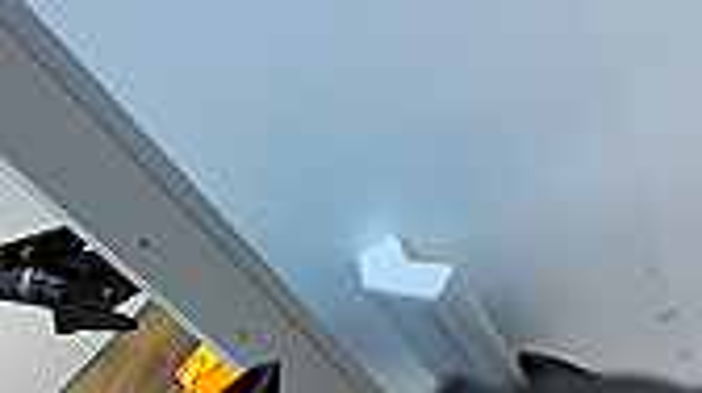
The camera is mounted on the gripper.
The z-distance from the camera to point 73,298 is 38 cm.
